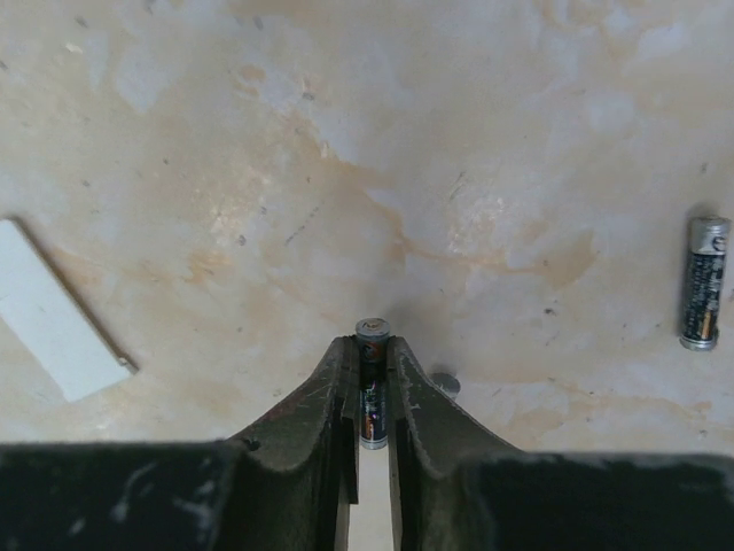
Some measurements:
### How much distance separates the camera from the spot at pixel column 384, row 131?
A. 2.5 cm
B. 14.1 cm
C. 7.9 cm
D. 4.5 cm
B

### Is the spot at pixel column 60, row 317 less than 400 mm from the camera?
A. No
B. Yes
B

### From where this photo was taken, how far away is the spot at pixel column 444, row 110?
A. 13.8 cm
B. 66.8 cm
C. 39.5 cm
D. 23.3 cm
A

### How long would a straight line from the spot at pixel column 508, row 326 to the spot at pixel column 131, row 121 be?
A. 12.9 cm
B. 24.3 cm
A

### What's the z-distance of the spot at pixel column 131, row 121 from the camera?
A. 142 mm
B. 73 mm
A

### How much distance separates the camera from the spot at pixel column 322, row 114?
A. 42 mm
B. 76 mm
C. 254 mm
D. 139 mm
D

